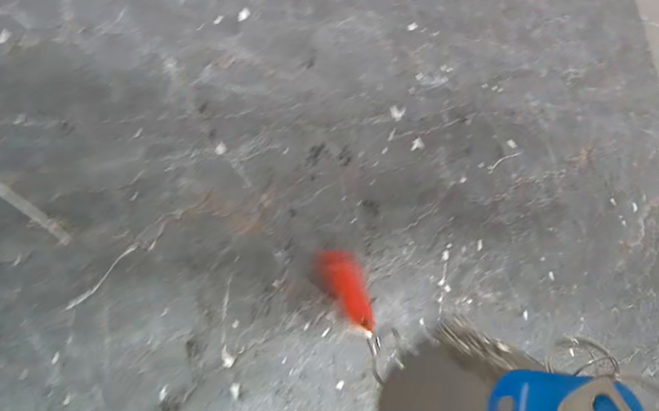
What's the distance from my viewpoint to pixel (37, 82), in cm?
25.0 cm.
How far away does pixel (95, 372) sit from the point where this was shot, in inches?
9.3 in.
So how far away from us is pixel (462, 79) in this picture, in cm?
41.7 cm.
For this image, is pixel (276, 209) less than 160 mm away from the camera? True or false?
False.
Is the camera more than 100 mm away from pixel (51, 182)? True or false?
True.
